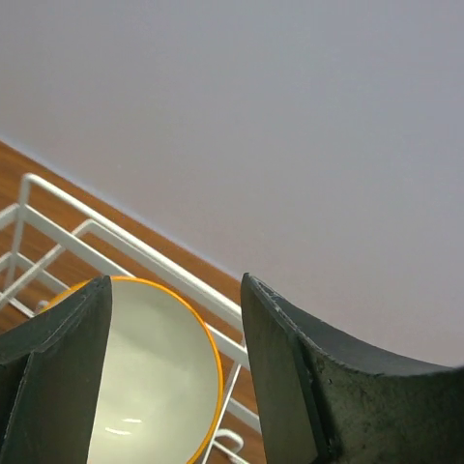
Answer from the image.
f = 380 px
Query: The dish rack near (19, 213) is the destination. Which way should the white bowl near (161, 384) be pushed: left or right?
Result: left
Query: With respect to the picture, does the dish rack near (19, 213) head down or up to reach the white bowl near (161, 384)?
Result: down
